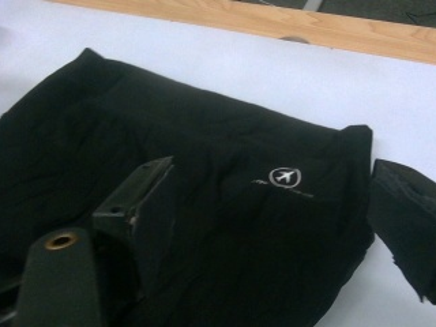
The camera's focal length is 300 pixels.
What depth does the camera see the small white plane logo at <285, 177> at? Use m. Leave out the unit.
0.222
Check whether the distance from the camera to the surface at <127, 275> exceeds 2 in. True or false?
true
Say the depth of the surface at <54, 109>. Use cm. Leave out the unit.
29.0
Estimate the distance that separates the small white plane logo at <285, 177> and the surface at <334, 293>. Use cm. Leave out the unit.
8.6
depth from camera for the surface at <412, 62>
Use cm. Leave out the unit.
28.3
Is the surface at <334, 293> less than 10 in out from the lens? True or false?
true
